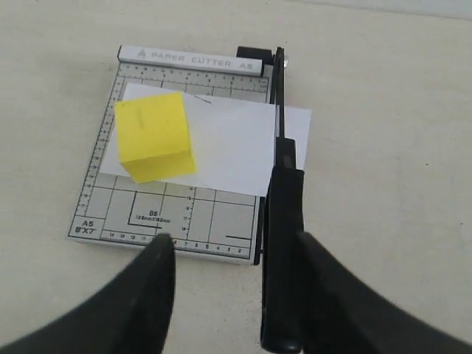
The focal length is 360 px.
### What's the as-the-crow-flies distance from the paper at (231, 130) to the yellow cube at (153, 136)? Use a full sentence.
Measured point to point, the paper at (231, 130) and the yellow cube at (153, 136) are 95 mm apart.

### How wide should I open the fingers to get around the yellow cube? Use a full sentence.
A gripper closing on the yellow cube needs an opening of about 60 mm.

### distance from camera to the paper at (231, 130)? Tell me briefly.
The paper at (231, 130) is at a depth of 379 mm.

